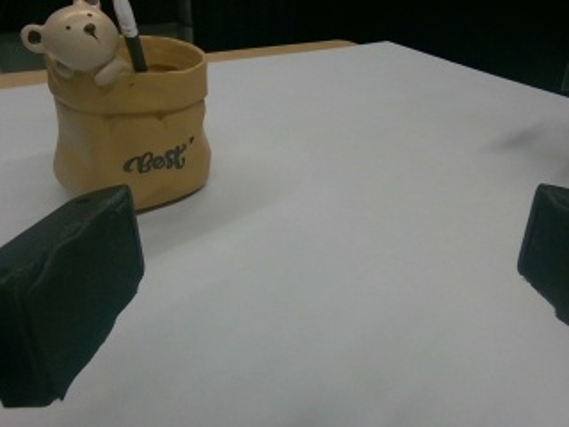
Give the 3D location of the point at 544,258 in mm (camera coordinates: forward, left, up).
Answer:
(77, -54, -9)

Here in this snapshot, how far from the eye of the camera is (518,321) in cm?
18.1

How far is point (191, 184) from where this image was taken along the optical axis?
0.753 feet

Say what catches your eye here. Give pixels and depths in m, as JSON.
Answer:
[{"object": "pot", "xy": [130, 125], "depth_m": 0.187}, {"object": "black-tipped pen", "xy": [128, 36], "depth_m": 0.159}]

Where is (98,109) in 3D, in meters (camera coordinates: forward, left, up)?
(0.180, 0.084, 0.047)

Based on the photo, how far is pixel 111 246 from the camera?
7.7 cm

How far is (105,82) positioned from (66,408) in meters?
0.13

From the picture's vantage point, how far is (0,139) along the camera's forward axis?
0.891 ft

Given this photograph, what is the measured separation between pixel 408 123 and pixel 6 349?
14.60 inches

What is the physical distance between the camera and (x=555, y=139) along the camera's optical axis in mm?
382

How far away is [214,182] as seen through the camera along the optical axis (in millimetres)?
255

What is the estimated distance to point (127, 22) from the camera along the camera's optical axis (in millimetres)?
155

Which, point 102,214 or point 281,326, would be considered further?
point 281,326

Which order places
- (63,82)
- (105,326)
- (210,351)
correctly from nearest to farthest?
(105,326), (210,351), (63,82)

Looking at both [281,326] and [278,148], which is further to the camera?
[278,148]

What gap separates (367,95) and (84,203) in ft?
1.30

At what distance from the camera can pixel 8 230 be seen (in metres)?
0.20

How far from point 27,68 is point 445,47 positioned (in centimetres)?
147.5
